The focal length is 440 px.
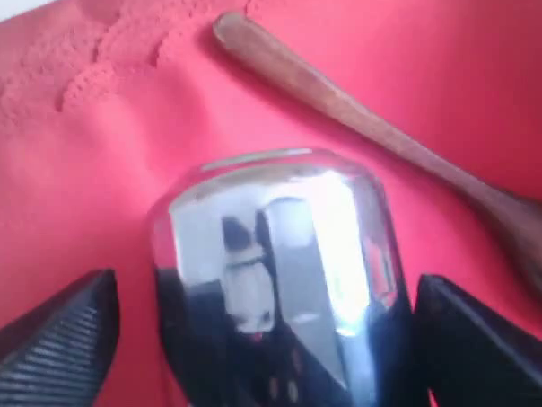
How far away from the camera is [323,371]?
9.1 centimetres

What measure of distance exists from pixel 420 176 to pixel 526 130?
0.136 ft

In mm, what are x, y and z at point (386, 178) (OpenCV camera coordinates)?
(41, -9, 157)

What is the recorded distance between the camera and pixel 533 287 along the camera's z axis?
0.504 feet

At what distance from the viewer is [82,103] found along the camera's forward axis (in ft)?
0.500

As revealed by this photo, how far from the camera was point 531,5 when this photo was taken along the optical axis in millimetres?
159

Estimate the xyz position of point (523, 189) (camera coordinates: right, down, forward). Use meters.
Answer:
(0.088, -0.005, 0.157)

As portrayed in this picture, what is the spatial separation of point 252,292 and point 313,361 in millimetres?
18

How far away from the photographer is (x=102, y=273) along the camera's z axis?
0.364 feet

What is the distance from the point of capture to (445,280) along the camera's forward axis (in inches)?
4.48

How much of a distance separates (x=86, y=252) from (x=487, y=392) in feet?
0.402

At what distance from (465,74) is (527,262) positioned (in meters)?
0.069

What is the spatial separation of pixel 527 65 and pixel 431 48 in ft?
0.112

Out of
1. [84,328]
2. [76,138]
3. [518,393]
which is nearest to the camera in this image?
[518,393]

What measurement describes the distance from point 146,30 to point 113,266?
0.271 ft

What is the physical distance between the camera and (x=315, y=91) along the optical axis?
0.507ft

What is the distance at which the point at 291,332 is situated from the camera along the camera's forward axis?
3.60 inches

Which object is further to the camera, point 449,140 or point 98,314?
point 449,140

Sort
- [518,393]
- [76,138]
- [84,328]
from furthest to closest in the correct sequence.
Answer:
1. [76,138]
2. [84,328]
3. [518,393]

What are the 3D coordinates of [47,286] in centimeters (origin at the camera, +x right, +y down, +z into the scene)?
(-7.4, 2.7, 14.8)

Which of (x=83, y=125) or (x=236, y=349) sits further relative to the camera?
(x=83, y=125)

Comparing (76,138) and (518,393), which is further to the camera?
(76,138)

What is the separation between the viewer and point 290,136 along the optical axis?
0.515ft
